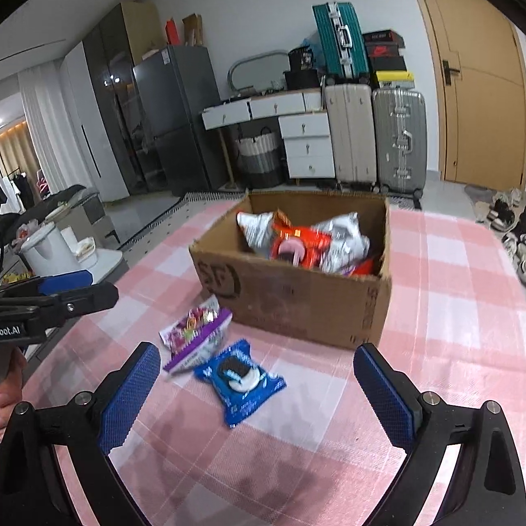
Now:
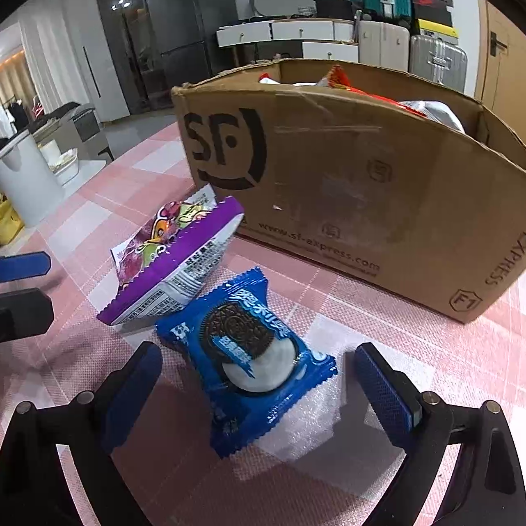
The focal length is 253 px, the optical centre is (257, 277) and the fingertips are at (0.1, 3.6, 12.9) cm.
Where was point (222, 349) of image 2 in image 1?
[228, 375]
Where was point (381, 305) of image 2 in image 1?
[313, 350]
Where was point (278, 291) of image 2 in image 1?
[257, 349]
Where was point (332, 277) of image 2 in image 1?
[285, 339]
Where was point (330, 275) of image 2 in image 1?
[284, 338]
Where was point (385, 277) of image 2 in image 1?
[311, 335]
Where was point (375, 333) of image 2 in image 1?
[308, 365]
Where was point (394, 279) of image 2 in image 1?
[315, 335]
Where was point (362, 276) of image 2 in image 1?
[300, 336]
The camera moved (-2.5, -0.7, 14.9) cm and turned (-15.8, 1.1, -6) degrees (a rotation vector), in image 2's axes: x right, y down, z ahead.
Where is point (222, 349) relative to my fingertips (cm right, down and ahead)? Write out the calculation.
Match in image 1: (228, 375)
Lens distortion: too large to triangulate
Depth by eye ≈ 11.9 cm
Right of the camera = (x - centre x) × depth / focal length = (222 - 257) × 11.9 / 253 = -1.6 cm
Down from the camera = (y - centre y) × depth / focal length = (349 - 277) × 11.9 / 253 = 3.4 cm
From the fingertips = (right, down, depth) - fingertips = (-1.6, 3.4, 11.9) - (0.1, 3.6, 12.9) = (-1.7, -0.2, -1.0) cm
Between the fingers? yes
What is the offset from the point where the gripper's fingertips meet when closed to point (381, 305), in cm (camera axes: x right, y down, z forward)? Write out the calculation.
Match in image 1: (313, 350)
Lens distortion: too large to triangulate
Depth by eye ≈ 14.7 cm
Right of the camera ≈ 7.9 cm
Down from the camera ≈ 1.8 cm
From the fingertips = (right, down, depth) - fingertips = (7.9, 1.8, 14.7) - (0.1, 3.6, 12.9) = (7.8, -1.8, 1.8) cm
Between the fingers? no
